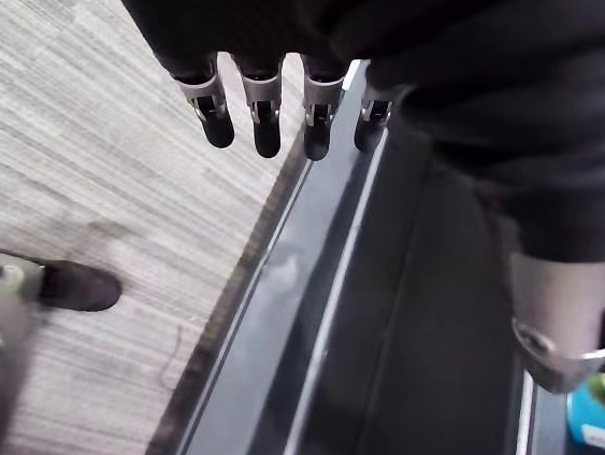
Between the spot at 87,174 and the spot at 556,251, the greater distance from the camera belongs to the spot at 87,174.
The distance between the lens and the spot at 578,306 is 80 millimeters.
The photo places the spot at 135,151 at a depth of 587 millimeters.
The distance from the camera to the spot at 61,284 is 459 millimeters.
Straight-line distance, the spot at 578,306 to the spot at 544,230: 28 millimeters.
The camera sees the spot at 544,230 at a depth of 69 millimeters.
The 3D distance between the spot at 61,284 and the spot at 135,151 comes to 253 millimeters.
